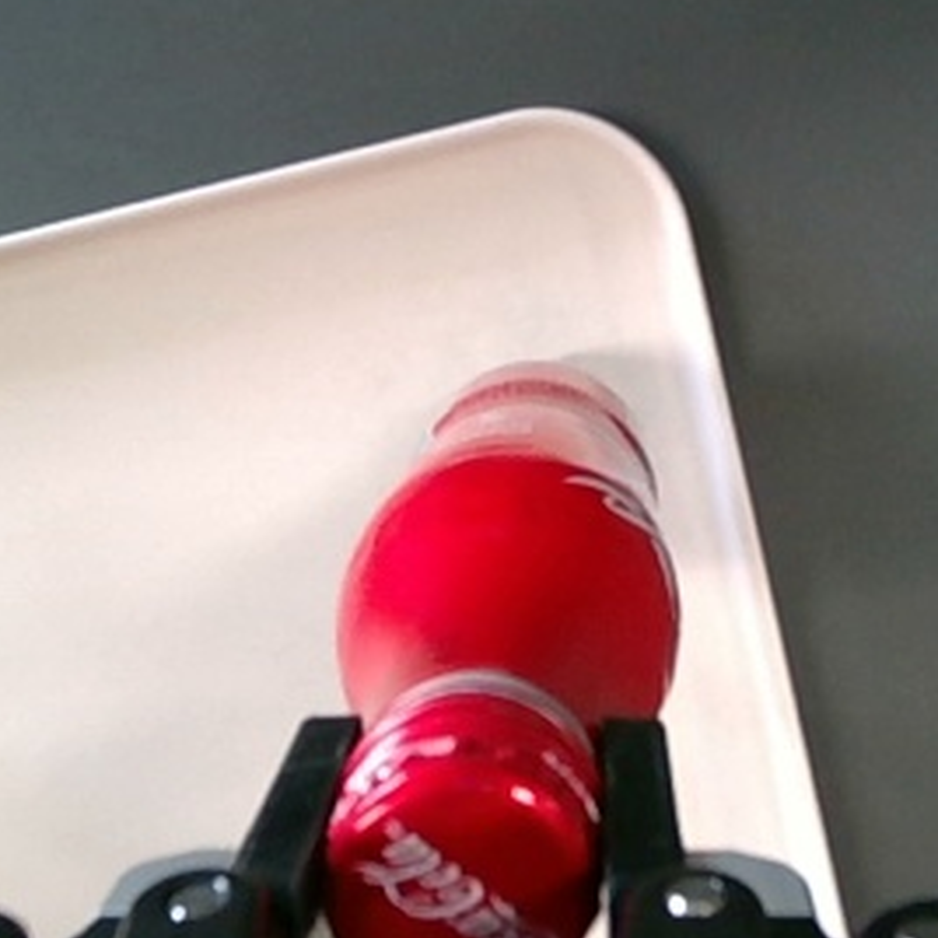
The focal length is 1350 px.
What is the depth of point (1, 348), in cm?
33.5
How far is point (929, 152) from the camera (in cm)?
31.6
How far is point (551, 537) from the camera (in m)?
0.179
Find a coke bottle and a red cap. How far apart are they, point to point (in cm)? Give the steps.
Coke bottle: at (505, 607), depth: about 16.4 cm
Red cap: at (467, 820), depth: about 12.0 cm
Offset across the image: about 1.1 cm
Depth offset = 16.4 - 12.0 = 4.4 cm
Straight-line distance = sqrt(offset across the image^2 + depth offset^2) = sqrt(1.1^2 + 4.4^2) = 4.5 cm
